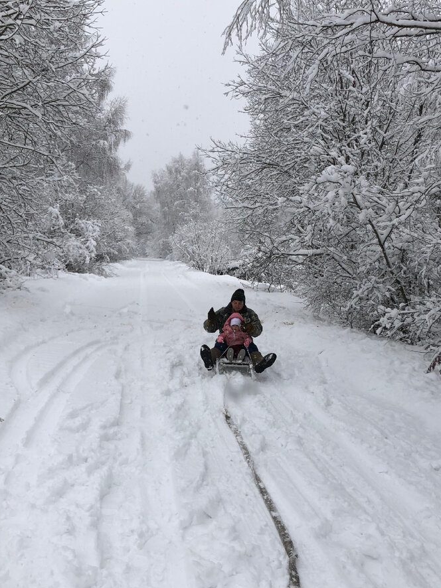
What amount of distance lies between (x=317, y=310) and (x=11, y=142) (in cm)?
758

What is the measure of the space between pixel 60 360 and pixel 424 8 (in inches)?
254

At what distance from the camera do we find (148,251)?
65106 millimetres

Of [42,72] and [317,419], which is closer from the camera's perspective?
[317,419]

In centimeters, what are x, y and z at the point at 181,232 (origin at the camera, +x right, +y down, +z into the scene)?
(-332, -541, 3488)

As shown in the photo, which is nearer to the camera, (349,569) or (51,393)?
(349,569)

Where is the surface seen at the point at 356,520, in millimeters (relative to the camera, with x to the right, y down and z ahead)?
(998, 1660, 2745)

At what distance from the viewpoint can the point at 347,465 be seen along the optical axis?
348 cm

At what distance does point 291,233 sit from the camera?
853cm

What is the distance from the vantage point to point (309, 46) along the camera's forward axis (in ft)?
13.5

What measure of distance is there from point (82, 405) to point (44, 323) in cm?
431

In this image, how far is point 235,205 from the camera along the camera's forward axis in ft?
33.5

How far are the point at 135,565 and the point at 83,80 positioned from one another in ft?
25.6

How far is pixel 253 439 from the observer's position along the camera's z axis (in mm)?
3951

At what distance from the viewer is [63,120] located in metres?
7.90

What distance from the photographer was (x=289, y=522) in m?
2.74

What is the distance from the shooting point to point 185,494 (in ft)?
9.86

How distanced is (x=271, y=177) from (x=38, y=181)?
5091mm

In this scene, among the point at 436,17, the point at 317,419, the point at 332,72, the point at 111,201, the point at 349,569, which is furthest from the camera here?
the point at 111,201

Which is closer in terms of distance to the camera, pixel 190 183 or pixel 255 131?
pixel 255 131

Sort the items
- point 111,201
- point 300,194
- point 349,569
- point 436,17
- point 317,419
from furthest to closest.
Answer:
point 111,201 > point 300,194 > point 317,419 > point 436,17 > point 349,569

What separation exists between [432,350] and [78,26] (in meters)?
8.46

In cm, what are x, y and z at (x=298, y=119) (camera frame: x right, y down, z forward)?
(155, -342, 760)
